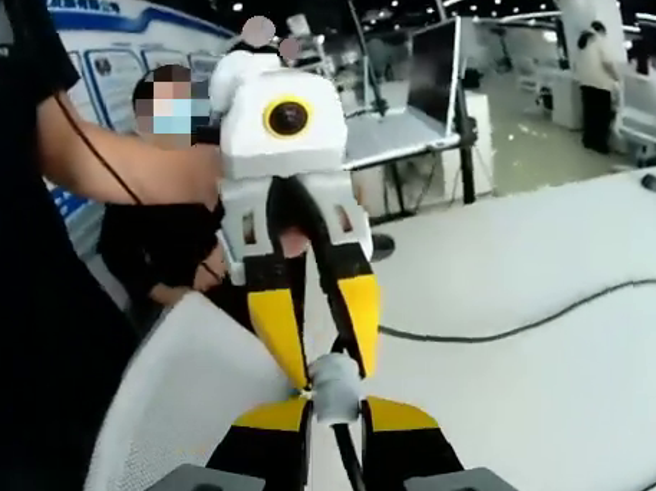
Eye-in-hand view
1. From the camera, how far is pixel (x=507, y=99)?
3.651 metres.
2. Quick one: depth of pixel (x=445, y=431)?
Estimated at 0.259 metres.
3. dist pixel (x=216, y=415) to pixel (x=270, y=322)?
I'd say 0.223 metres.
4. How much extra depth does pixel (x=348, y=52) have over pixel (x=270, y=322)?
About 3.427 metres.
